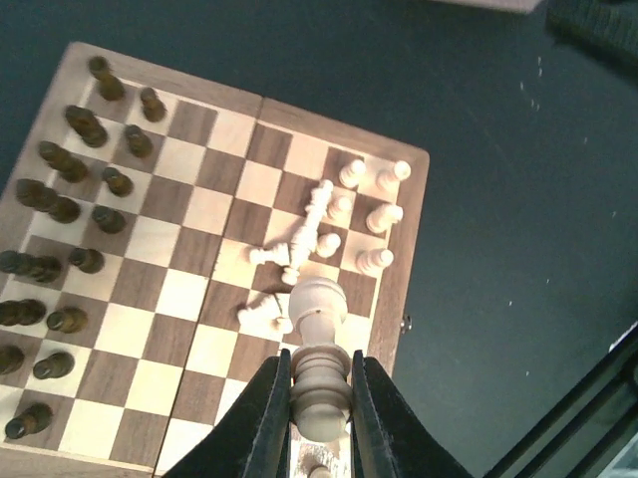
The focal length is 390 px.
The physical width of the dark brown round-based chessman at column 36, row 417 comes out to 1.4 cm.
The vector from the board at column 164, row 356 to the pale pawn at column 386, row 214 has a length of 17.5 cm.
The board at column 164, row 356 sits 25.5 cm from the camera.
